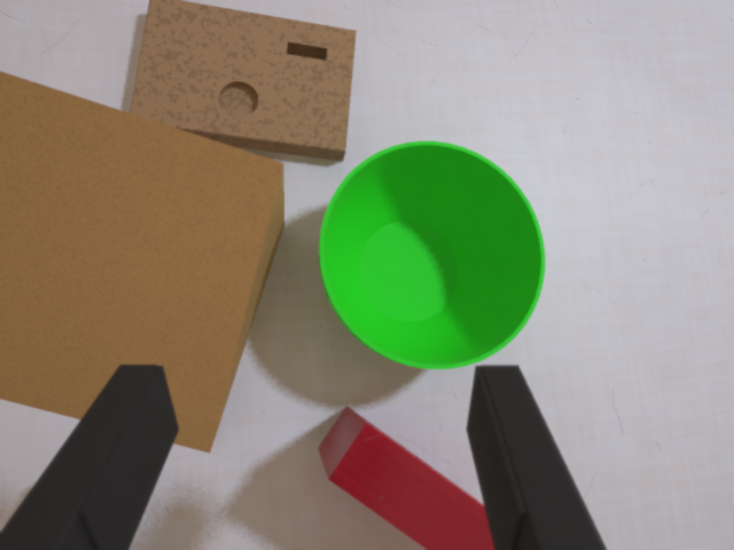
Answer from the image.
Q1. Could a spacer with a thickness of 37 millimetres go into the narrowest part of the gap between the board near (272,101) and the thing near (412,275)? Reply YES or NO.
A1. NO

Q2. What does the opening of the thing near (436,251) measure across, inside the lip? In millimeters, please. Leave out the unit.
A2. 93

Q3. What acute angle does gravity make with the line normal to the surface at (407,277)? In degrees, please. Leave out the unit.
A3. 0

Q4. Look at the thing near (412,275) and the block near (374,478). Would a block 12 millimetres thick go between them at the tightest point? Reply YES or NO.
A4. YES

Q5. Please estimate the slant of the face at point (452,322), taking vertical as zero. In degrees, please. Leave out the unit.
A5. 42

